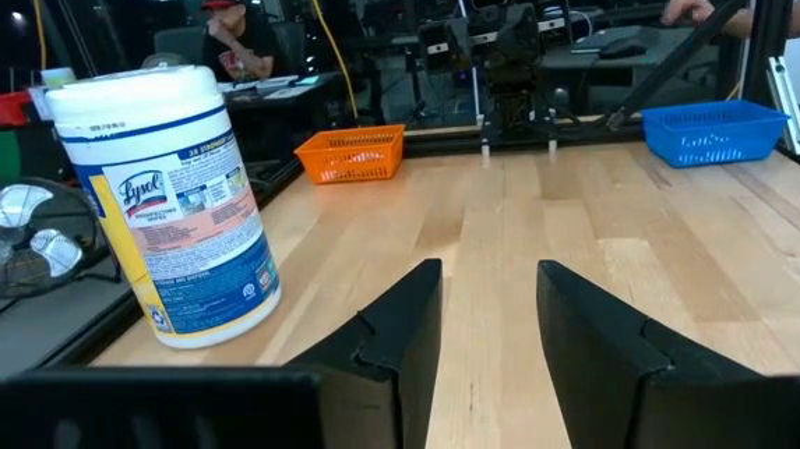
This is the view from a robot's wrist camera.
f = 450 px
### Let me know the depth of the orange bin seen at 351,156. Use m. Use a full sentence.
Along the camera's viewing axis, the orange bin seen at 351,156 is 0.678 metres out.

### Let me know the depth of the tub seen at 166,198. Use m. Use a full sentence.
Along the camera's viewing axis, the tub seen at 166,198 is 0.317 metres out.

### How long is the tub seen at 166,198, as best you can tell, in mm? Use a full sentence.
The longest side of the tub seen at 166,198 is approximately 213 millimetres.

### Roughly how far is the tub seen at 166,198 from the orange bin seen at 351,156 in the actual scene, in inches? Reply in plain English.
Straight-line distance, the tub seen at 166,198 to the orange bin seen at 351,156: 14.6 inches.

